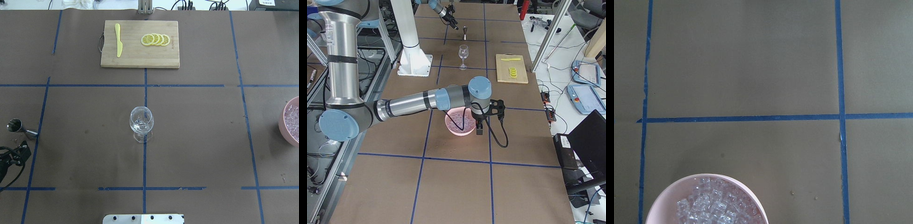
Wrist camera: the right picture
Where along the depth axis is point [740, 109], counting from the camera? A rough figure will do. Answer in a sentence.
From the look of it, point [740, 109] is 44 cm from the camera.
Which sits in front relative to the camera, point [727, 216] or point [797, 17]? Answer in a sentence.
Comparing point [727, 216] with point [797, 17], the nearer to the camera is point [727, 216].
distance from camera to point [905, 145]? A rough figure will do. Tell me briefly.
The range from the camera to point [905, 145] is 39 cm.
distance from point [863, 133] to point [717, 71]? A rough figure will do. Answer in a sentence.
The segment joining point [863, 133] and point [717, 71] has a length of 31 cm.
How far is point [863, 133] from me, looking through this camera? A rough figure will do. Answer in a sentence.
From the viewpoint of this photo, point [863, 133] is 40 cm away.
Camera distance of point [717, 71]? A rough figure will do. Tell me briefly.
The depth of point [717, 71] is 45 cm.
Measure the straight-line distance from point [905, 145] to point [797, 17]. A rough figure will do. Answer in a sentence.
Measured in 3D, the distance from point [905, 145] to point [797, 17] is 32 cm.
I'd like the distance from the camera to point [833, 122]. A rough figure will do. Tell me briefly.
Looking through the camera, point [833, 122] is about 41 cm away.
